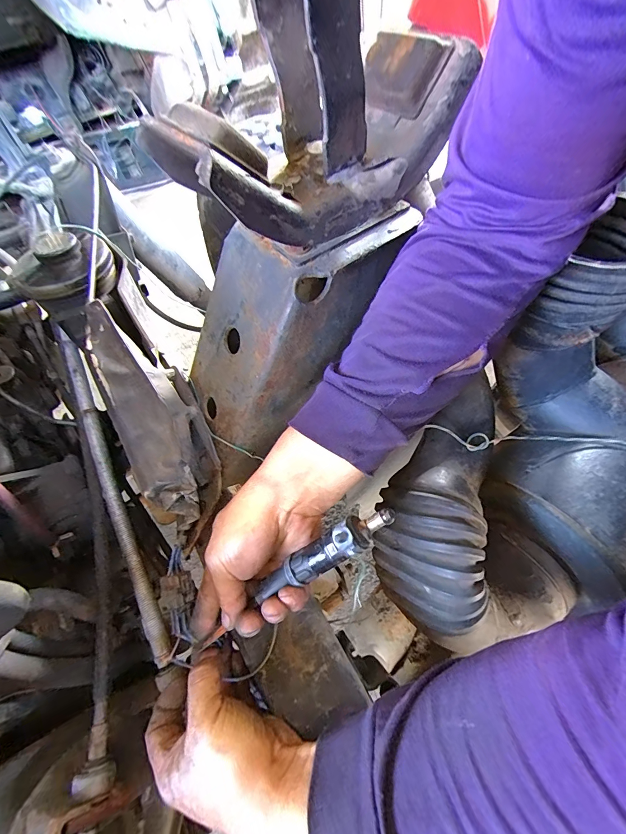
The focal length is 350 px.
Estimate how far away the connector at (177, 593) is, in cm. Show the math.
Opposite edges: (177, 571), (177, 611)
Actual size across the line of sight ≈ 3.5 cm
Apparent size = 611 - 571 = 40 px
Depth = focal length · actual size / apparent size = 350 · 3.5 / 40 = 30.6 cm
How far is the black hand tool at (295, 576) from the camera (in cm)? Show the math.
Opposite edges: (202, 644), (391, 522)
Actual size across the line of sight ≈ 17.0 cm
Apparent size = √((391 - 202)² + (644 - 522)²) = 225 px
Depth = focal length · actual size / apparent size = 350 · 17.0 / 225 = 26.4 cm
